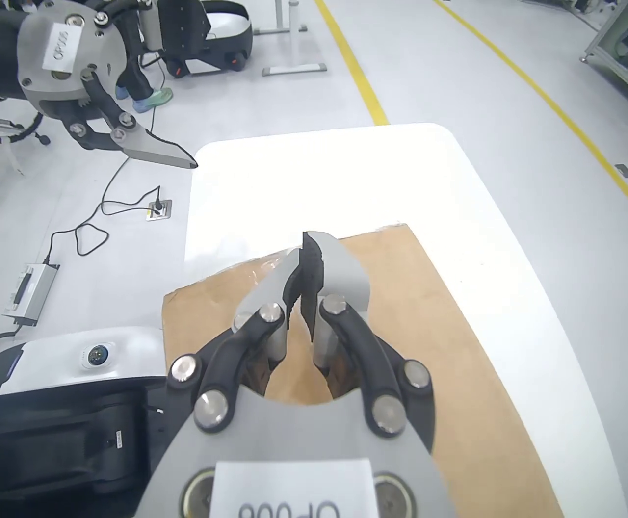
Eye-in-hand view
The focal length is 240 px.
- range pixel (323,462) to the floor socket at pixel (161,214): 1.379 m
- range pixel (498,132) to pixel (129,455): 2.271 m
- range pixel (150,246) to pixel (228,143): 0.848 m
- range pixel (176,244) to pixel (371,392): 1.234 m
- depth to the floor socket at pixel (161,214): 1.197 m
